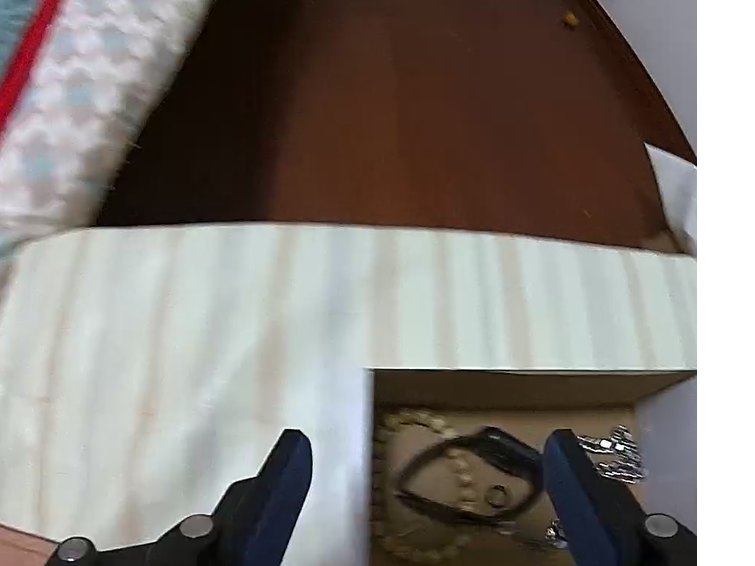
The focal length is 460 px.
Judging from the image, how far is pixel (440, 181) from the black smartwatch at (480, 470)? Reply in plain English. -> ~74.4 cm
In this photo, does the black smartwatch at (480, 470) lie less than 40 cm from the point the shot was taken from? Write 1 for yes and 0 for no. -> 1
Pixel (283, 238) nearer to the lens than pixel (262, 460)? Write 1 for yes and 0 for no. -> 0
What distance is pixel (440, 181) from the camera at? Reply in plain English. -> Roughly 89.3 cm.
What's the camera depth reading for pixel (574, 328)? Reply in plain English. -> Depth: 26.5 cm.
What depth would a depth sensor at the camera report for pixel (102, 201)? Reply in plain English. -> Estimated at 39.3 cm.
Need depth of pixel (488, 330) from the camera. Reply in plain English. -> Pixel (488, 330) sits about 26.6 cm away.
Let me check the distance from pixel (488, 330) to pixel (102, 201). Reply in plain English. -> Roughly 37.0 cm in a straight line.
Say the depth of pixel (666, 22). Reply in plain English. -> I'd estimate 88.2 cm.
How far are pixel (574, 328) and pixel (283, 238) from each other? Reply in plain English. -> 20.0 cm
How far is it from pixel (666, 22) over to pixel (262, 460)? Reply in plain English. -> Just about 140.0 cm.
